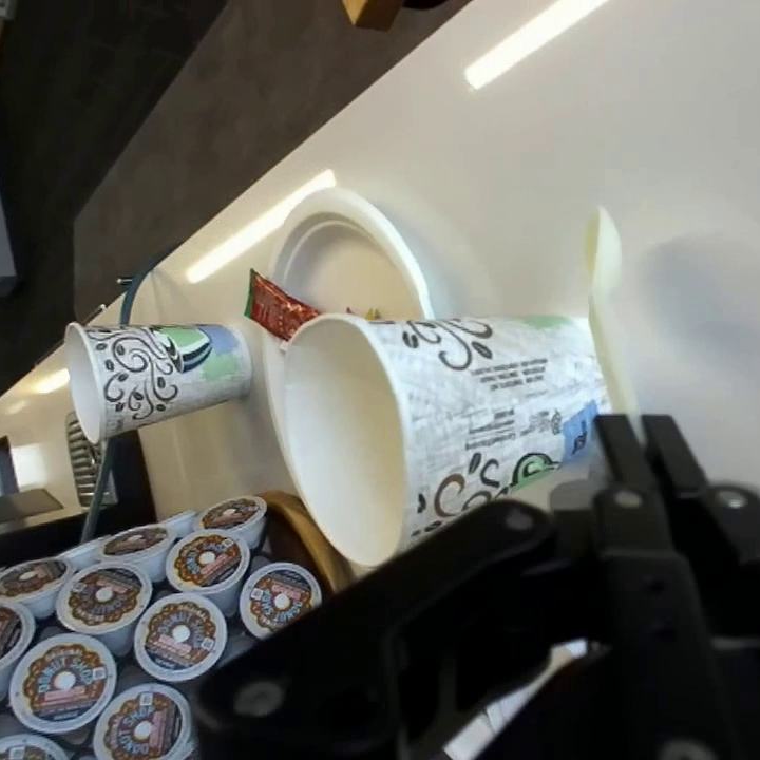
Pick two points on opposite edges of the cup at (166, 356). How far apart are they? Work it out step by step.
Physical size ≈ 12.8 cm
Opposite edges: (70, 387), (238, 333)
Apparent size = √((238 − 70)² + (387 − 333)²) = 176 px
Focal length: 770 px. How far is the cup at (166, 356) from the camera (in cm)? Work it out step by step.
Distance = focal length × physical size / apparent size = 770 × 12.8 / 176 = 56.0 cm
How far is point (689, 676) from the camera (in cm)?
8.0
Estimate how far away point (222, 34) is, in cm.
258.1
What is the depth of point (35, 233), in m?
5.255
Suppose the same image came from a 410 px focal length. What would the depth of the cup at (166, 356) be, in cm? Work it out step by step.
Distance = focal length × physical size / apparent size = 410 × 12.8 / 176 = 29.8 cm
